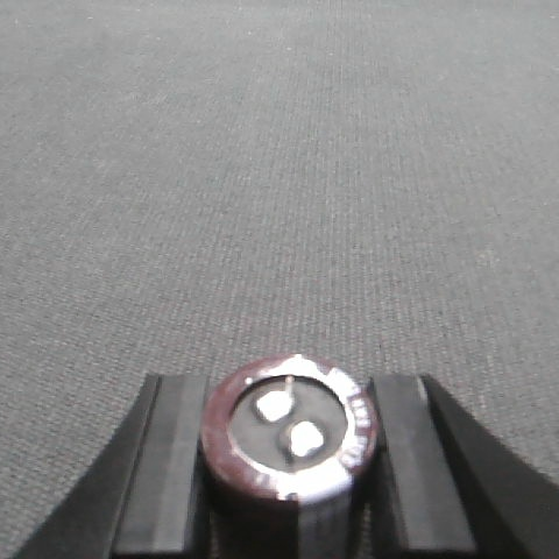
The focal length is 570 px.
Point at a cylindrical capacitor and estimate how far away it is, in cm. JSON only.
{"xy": [290, 424], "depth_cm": 8.6}
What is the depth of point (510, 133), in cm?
30.3
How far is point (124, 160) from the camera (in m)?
0.249
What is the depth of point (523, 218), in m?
0.237
